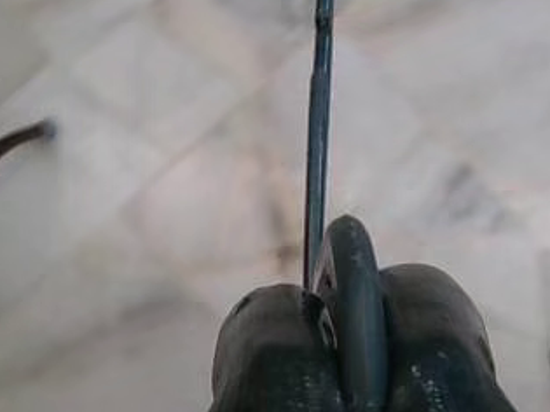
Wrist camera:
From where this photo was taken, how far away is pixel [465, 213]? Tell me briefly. About 35.1 in from the camera.
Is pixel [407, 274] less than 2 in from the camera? no
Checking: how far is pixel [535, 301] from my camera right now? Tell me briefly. 32.6 in or so.
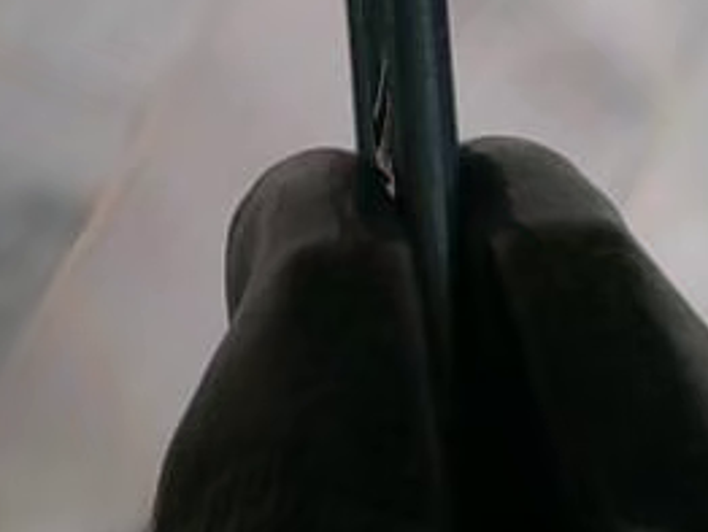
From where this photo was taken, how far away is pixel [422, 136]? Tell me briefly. About 3.1 in from the camera.
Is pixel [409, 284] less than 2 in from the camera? no
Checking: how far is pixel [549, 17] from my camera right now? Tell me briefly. 25.9 in or so.
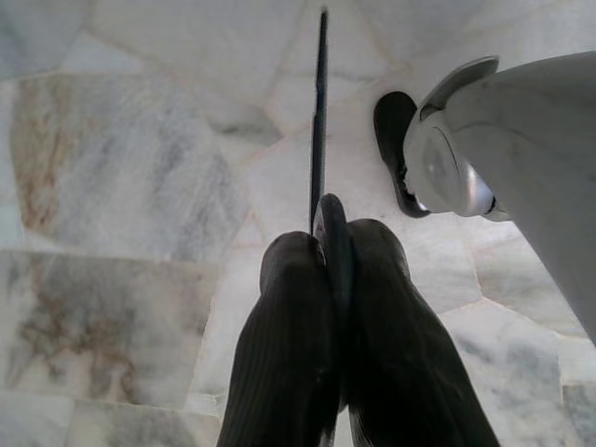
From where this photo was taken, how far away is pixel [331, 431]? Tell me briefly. About 2.5 in from the camera.
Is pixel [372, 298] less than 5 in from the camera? yes
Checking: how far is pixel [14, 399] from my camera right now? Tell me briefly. 32.3 in or so.
